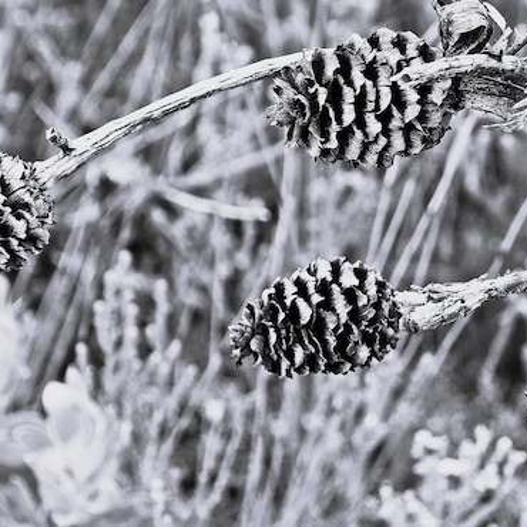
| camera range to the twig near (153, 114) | 34.2cm |
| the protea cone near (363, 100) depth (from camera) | 33.1cm |
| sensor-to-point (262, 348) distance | 35.1cm |
